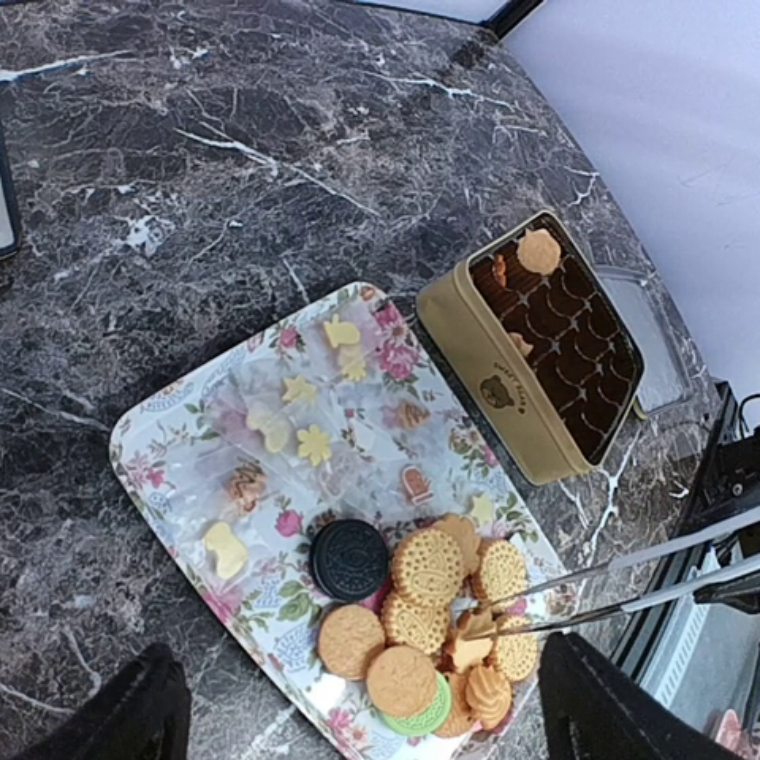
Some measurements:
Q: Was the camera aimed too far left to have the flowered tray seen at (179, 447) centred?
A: No
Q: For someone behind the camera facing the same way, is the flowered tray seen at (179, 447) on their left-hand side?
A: Yes
